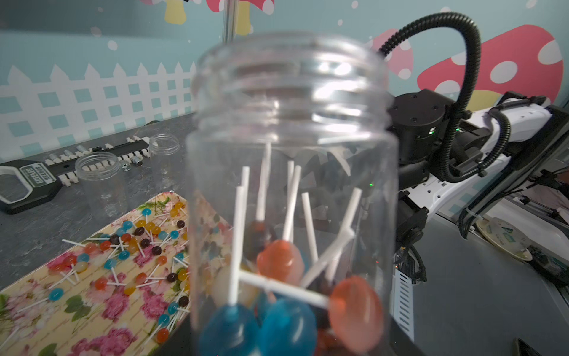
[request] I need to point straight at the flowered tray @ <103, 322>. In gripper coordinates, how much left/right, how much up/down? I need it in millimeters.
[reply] 241 mm to the left, 193 mm down.
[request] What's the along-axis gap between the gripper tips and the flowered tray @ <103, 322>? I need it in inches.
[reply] 3.4 in.
